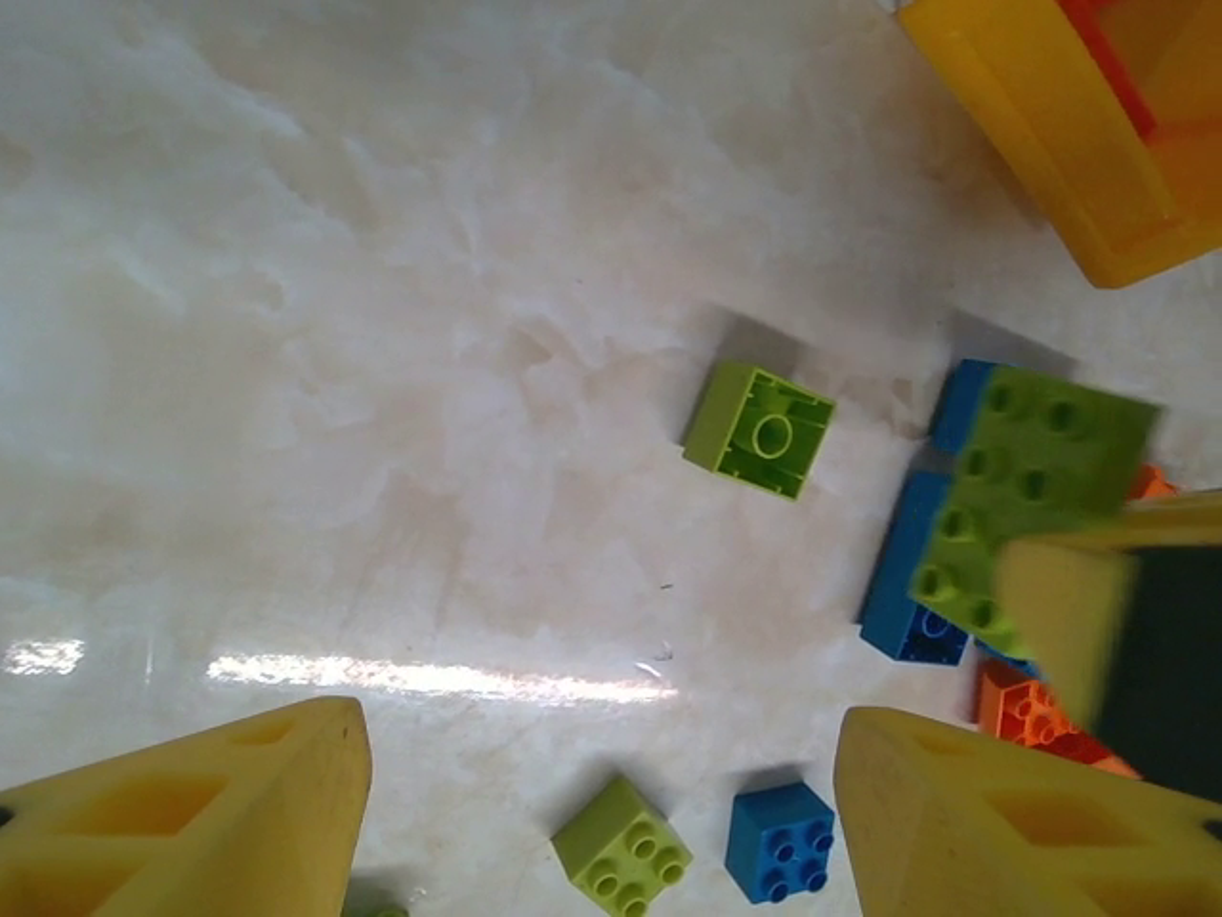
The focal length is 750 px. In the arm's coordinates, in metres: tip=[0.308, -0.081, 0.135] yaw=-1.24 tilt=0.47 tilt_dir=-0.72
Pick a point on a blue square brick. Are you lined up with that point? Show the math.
Blue square brick: at (779, 841)
Spot straight below the gripper: (419, 496)
Offset right in the picture ≈ 0.112 m
Offset up in the picture ≈ -0.129 m
Picture right, in the arm's axes = (cos(yaw), sin(yaw)) = (cos(-1.24), sin(-1.24)) = (0.325, -0.946)
Picture up, in the arm's axes = (-sin(yaw), cos(yaw)) = (0.946, 0.325)
Move = offset right × picture right + offset up × picture up = 0.112 × (0.325, -0.946) + (-0.129) × (0.946, 0.325) = (-0.086, -0.148) m
Target = tip + move = (0.308, -0.081) + (-0.086, -0.148) = (0.222, -0.229) m
Distance to move = √((-0.086)² + (-0.148)²) = 0.171 m
Lined up (within 0.02 m)? 0.171 ≥ 0.02, so no
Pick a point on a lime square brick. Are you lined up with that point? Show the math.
Lime square brick: at (621, 849)
Spot straight below the gripper: (419, 496)
Offset right in the picture ≈ 0.053 m
Offset up in the picture ≈ -0.116 m
Picture right, in the arm's axes = (cos(yaw), sin(yaw)) = (cos(-1.24), sin(-1.24)) = (0.325, -0.946)
Picture up, in the arm's axes = (-sin(yaw), cos(yaw)) = (0.946, 0.325)
Move = offset right × picture right + offset up × picture up = 0.053 × (0.325, -0.946) + (-0.116) × (0.946, 0.325) = (-0.093, -0.088) m
Target = tip + move = (0.308, -0.081) + (-0.093, -0.088) = (0.215, -0.169) m
Distance to move = √((-0.093)² + (-0.088)²) = 0.128 m
Lined up (within 0.02 m)? 0.128 ≥ 0.02, so no
